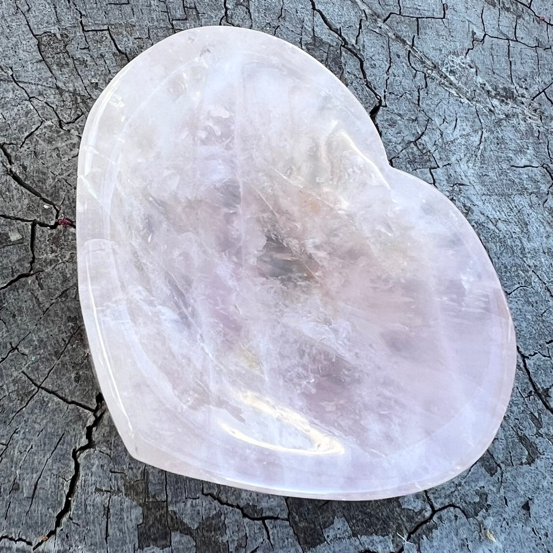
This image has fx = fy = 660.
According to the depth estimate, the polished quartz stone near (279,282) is 13.1 cm from the camera.
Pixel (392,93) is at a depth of 14.4 cm.
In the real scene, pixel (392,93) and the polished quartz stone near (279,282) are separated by 5.0 cm, point to point.
